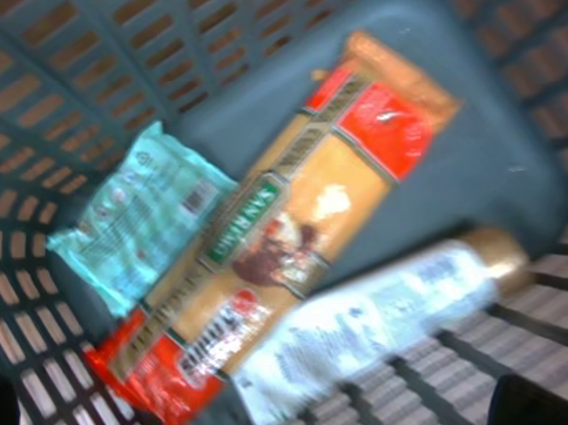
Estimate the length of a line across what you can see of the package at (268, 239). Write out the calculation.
Physical size ≈ 30.8 cm
Edge pixels: (132, 405), (412, 66)
Size in pixels = √((412 − 132)² + (405 − 66)²) = 440 px
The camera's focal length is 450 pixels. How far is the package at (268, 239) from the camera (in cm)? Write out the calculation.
Depth = focal length × physical size / size in pixels = 450 × 30.8 / 440 = 31.5 cm
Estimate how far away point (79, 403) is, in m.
0.280
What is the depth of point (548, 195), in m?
0.325
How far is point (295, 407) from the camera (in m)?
0.321
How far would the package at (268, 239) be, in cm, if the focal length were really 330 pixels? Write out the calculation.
Depth = focal length × physical size / size in pixels = 330 × 30.8 / 440 = 23.1 cm
